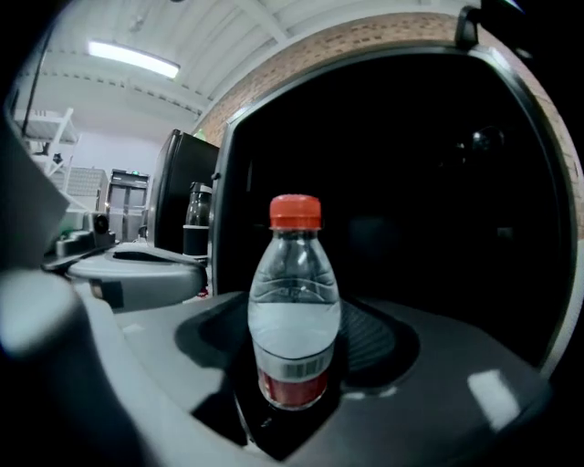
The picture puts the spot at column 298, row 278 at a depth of 2.7 inches.
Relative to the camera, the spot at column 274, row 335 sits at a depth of 2.6 inches.
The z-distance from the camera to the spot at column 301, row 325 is 2.5 inches.
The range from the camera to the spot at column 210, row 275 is 6.8 inches.
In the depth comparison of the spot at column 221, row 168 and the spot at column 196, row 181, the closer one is the spot at column 221, row 168.
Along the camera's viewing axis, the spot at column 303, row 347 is 2.5 inches out.
